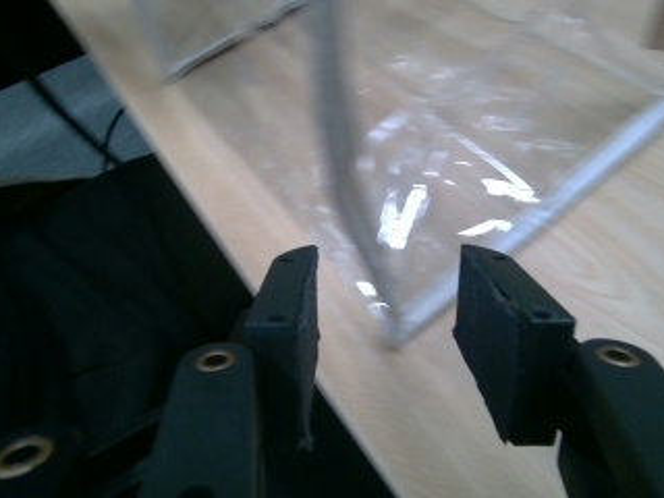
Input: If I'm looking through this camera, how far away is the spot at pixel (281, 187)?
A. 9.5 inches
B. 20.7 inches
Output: A. 9.5 inches
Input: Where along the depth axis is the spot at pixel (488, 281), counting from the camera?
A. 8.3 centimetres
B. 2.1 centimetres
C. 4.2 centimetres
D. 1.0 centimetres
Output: A. 8.3 centimetres
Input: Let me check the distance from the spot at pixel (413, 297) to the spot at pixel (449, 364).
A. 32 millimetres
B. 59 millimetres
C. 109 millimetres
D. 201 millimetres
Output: A. 32 millimetres
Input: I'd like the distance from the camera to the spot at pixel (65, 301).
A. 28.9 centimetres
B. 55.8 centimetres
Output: A. 28.9 centimetres
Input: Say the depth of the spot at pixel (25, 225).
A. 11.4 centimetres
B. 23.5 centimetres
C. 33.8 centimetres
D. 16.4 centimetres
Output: C. 33.8 centimetres
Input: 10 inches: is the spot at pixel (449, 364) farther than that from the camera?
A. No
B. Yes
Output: A. No
